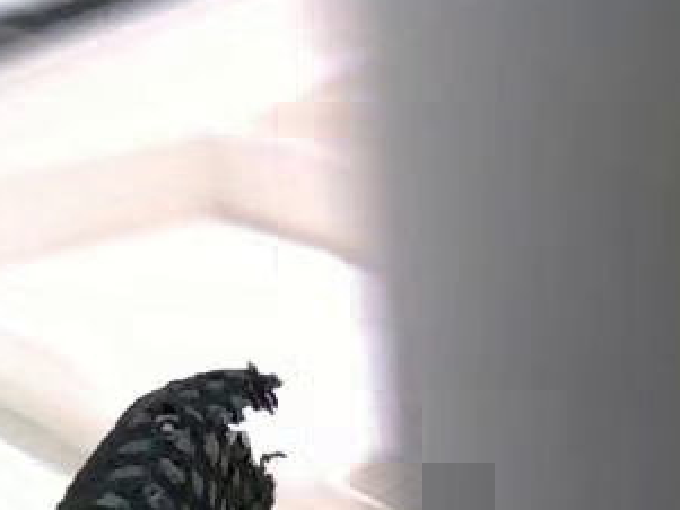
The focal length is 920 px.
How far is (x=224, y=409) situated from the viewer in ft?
0.296

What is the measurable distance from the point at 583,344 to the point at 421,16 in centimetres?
2.2

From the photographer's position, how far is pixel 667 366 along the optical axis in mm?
52

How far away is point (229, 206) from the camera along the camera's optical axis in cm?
37.2

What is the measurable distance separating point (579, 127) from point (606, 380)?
0.052ft

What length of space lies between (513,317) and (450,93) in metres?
0.014

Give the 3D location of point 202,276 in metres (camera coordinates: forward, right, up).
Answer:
(0.337, -0.049, -0.008)

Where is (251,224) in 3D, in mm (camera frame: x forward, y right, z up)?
(364, -34, 11)

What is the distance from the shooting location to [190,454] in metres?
0.081

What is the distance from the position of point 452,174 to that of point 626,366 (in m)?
0.016

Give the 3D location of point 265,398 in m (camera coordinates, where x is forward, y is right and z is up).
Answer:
(0.096, -0.008, -0.015)

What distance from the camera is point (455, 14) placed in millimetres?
52

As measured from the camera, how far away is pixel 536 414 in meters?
0.059

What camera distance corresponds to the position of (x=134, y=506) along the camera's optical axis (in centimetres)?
7.1

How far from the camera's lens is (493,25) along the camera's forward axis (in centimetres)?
5.1

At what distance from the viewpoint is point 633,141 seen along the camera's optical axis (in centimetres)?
4.8
